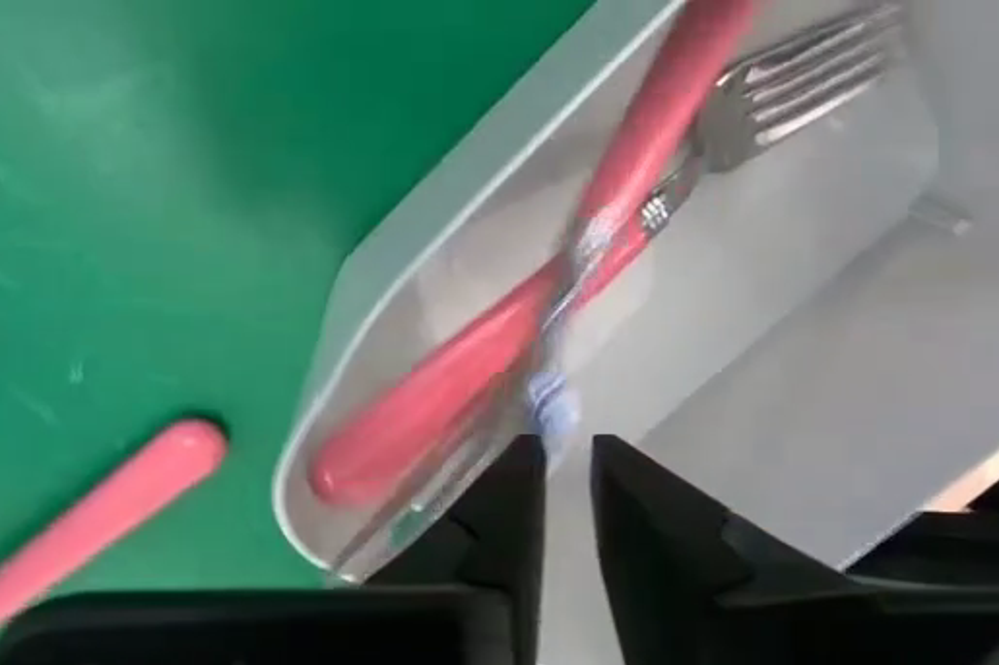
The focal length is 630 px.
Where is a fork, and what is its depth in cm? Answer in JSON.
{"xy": [786, 86], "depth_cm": 17.4}
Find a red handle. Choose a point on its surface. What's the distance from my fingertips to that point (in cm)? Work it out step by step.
Where the fingertips would meet: pixel (568, 465), depth ≈ 11.0 cm
Red handle: pixel (175, 462), depth ≈ 18.4 cm
Ahead = object depth − fingertip depth = 18.4 − 11.0 = 7.4 cm
Right of the fingertips ≈ -10.9 cm
Down from the fingertips ≈ 1.2 cm
Distance = √(ahead² + right² + down²) = √(7.4² + (-10.9)² + 1.2²) = 13.2 cm
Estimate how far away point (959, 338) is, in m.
0.18
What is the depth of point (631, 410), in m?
0.22
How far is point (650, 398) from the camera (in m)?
0.22
